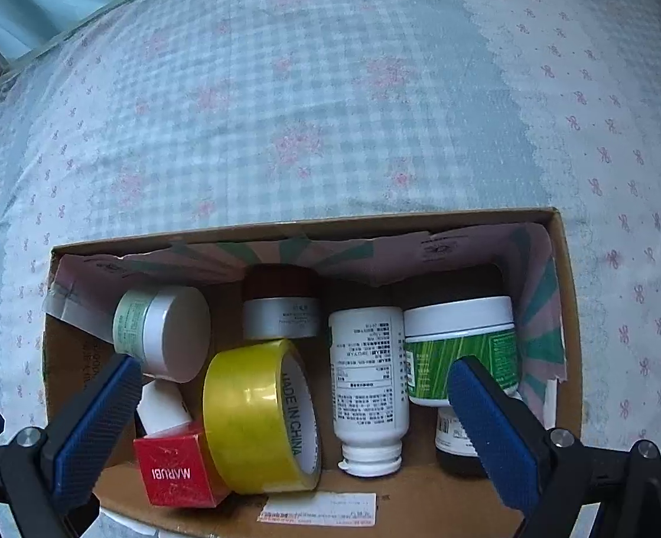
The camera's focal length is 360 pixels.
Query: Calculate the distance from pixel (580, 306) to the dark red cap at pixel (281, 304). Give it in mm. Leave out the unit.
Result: 225
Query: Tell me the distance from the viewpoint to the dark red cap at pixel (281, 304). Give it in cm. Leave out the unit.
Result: 22.0
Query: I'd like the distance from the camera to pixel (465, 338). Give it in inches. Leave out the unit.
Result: 7.1
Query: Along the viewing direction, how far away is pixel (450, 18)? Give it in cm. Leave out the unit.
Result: 29.1
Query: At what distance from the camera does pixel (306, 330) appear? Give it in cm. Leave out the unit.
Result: 22.1
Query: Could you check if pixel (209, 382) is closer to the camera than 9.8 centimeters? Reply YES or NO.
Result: NO
